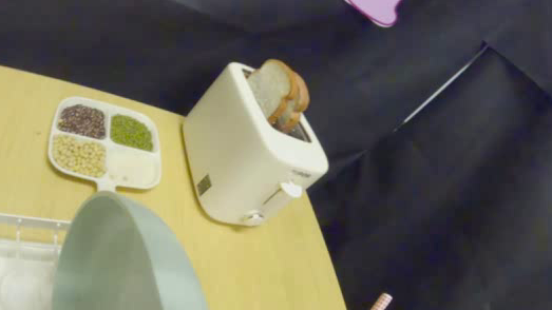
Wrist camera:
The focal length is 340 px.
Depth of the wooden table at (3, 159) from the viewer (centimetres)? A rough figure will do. approximately 34 centimetres
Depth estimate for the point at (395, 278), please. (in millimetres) approximately 837 millimetres
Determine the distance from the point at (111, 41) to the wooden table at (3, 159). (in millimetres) approximately 316 millimetres
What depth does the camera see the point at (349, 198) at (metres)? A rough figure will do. approximately 1.04 metres
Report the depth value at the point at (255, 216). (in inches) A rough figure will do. approximately 20 inches
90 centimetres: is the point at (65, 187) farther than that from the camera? no
